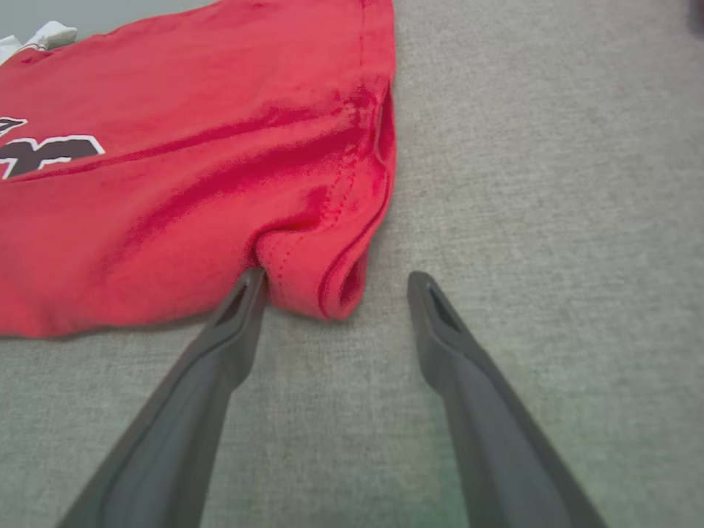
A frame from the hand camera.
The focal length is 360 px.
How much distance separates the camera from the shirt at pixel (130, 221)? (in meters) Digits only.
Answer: 0.121
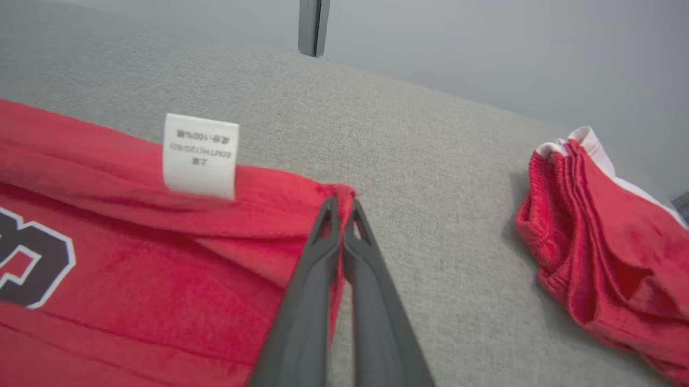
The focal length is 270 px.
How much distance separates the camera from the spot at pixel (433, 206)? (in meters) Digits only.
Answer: 0.190
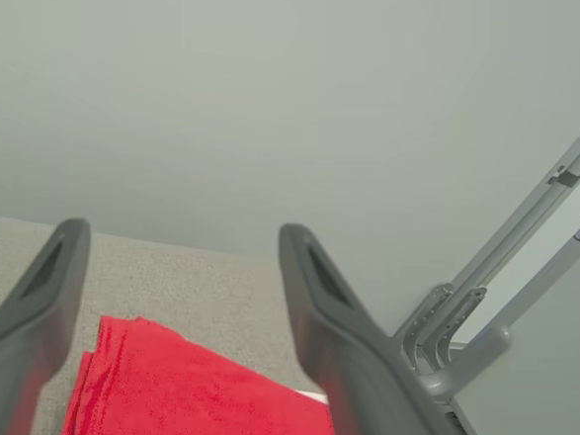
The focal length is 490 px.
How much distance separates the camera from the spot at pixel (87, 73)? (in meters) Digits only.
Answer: 0.469
